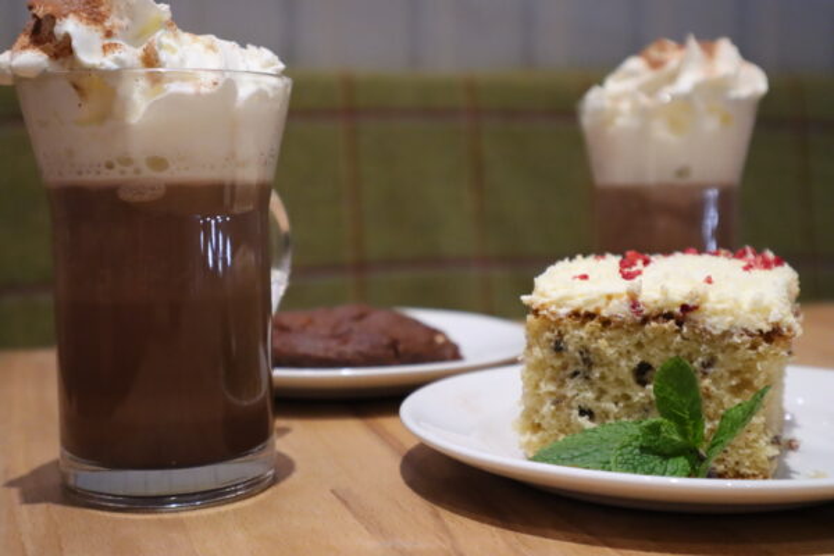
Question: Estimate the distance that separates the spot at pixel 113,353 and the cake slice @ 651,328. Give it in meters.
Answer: 0.165 m

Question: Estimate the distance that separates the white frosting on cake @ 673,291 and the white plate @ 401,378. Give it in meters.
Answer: 0.131 m

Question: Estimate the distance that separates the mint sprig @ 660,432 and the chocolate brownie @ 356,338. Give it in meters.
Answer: 0.195 m

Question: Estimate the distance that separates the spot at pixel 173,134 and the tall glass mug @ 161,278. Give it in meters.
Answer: 0.043 m

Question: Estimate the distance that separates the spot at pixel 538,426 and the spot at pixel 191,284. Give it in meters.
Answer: 0.124 m

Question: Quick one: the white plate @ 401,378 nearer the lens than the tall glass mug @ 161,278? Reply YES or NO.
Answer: NO

